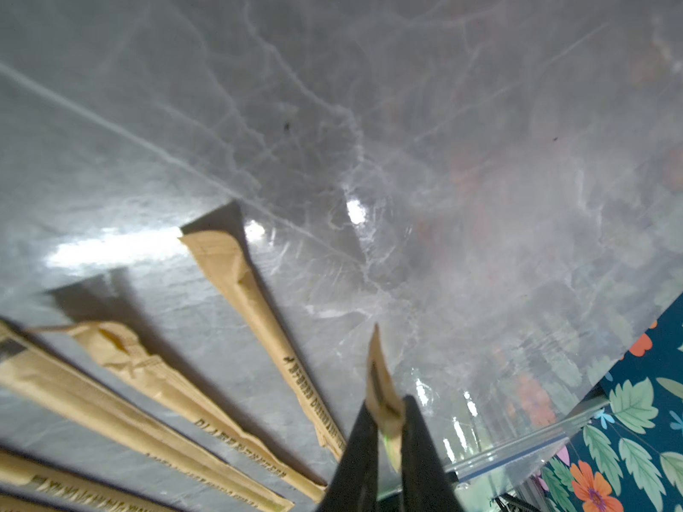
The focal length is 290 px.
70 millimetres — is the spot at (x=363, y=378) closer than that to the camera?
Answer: no
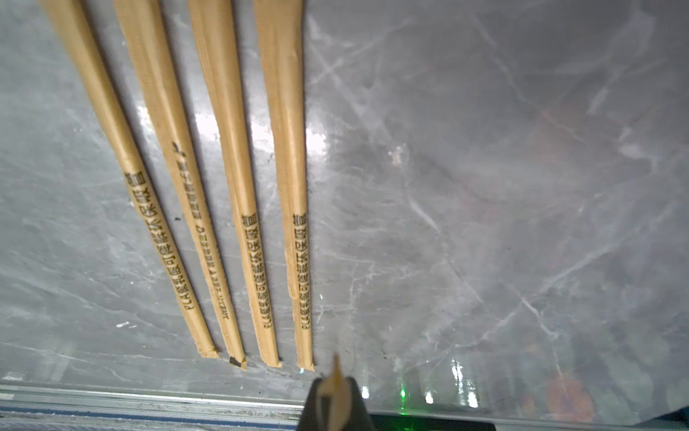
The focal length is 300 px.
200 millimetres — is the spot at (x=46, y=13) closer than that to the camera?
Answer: yes
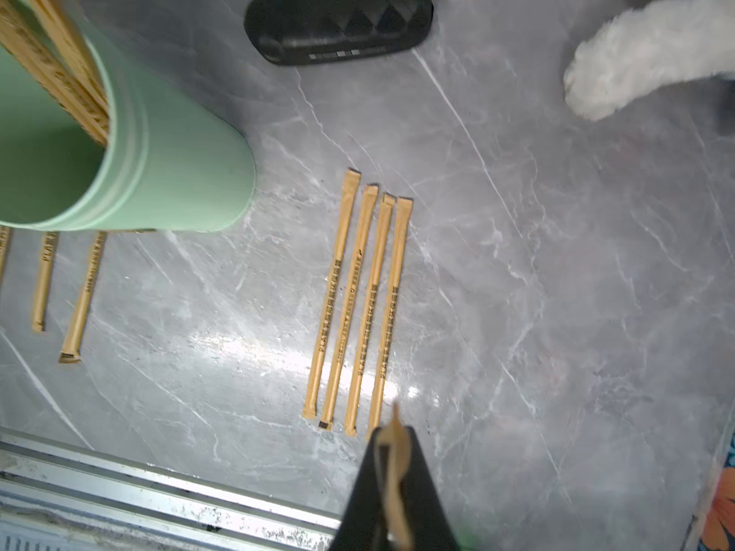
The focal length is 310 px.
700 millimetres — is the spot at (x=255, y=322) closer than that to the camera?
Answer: yes
